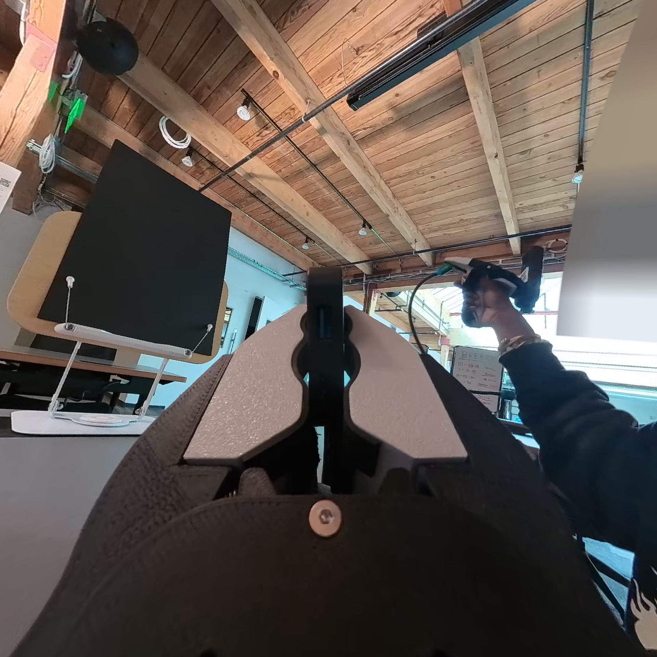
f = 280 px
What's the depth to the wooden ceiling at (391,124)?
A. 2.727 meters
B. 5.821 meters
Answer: A
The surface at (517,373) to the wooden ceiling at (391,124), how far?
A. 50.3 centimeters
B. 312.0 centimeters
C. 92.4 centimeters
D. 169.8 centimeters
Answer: B
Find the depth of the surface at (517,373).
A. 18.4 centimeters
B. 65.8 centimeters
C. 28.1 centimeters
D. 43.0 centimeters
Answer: D
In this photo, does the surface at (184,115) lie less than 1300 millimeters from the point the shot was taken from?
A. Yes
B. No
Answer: B
